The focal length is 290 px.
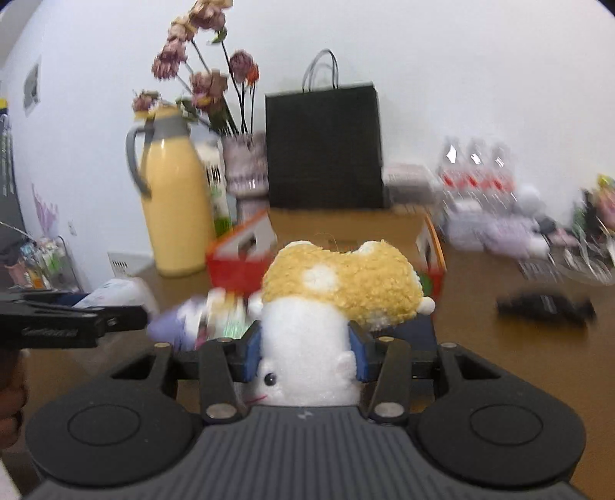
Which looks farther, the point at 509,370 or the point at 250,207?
the point at 250,207

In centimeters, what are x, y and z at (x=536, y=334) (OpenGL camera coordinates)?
(28.6, -9.4, -26.6)

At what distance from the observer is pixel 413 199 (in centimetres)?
53.3

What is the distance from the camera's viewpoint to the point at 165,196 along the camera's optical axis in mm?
448

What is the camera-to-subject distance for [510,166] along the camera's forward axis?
1.667ft

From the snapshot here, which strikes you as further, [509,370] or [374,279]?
[509,370]

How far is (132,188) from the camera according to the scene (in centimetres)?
91.8

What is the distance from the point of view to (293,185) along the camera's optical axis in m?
0.61

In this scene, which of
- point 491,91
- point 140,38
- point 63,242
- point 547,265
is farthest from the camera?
point 63,242

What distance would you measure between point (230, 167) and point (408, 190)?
1.294 feet

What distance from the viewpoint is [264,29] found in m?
0.56

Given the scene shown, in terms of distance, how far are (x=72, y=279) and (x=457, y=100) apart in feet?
6.67

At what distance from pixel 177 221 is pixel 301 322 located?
0.43 meters

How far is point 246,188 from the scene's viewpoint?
2.095 feet

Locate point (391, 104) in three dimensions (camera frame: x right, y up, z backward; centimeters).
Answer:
(19.1, 35.0, -56.6)

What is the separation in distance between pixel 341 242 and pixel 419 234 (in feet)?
0.49

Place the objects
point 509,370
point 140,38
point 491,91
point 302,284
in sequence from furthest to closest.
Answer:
point 140,38
point 491,91
point 509,370
point 302,284

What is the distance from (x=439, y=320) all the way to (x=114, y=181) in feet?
3.90

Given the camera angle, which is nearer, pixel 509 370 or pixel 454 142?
pixel 509 370

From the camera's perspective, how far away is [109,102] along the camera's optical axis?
2.613ft

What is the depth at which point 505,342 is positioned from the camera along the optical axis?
0.27m

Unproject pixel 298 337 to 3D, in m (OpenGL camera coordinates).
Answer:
(-0.004, -0.032, -0.116)

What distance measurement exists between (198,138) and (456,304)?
67.4 centimetres
